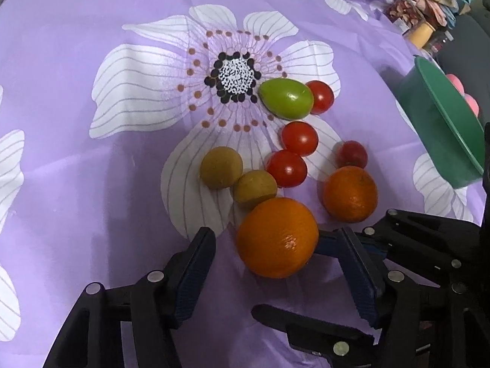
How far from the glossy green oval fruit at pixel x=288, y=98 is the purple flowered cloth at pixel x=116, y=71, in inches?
It comes to 5.1 in.
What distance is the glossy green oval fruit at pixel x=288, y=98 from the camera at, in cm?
That's 17.7 cm.
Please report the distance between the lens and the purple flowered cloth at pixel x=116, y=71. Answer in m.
Approximately 0.116 m.
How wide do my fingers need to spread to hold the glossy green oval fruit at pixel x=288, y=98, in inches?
Close to 1.7 in.
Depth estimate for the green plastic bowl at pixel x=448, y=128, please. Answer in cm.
The green plastic bowl at pixel x=448, y=128 sits about 19.5 cm away.
